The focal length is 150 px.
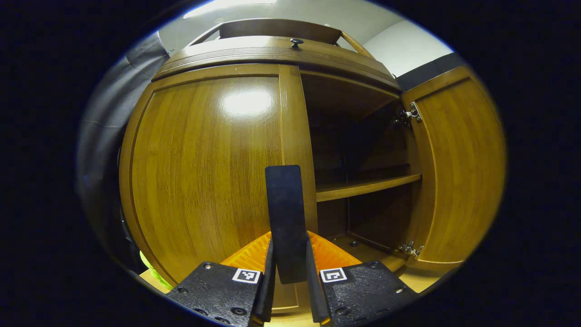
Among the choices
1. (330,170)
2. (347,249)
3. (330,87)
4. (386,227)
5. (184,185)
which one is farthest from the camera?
(330,170)

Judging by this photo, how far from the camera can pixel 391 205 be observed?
32.6cm

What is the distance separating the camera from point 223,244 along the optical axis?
12.5 cm

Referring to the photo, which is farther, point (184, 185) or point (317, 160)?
point (317, 160)

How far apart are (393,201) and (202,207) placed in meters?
0.431

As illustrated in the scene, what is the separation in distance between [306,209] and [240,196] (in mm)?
71

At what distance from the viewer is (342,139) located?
55.9 centimetres

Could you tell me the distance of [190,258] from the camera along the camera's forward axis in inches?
4.29

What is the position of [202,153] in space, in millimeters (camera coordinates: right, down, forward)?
(-93, -15, 133)

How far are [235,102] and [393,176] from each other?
1.328 ft

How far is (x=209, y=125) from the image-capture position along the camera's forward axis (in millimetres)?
140

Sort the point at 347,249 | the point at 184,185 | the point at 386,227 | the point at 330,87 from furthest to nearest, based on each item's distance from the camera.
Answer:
the point at 347,249 → the point at 386,227 → the point at 330,87 → the point at 184,185

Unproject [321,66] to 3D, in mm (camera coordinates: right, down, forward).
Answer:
(55, -199, 193)

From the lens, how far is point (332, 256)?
87mm

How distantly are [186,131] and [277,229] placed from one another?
152 millimetres

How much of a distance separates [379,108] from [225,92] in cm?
39.7

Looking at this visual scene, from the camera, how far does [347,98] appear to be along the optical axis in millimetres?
290

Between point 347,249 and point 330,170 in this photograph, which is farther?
point 330,170

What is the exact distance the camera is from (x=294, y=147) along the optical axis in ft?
0.518

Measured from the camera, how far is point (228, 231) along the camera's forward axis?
129mm

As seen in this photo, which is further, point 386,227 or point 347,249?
point 347,249

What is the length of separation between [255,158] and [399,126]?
0.362 meters

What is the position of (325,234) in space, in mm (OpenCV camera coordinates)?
(146, 320, 527)
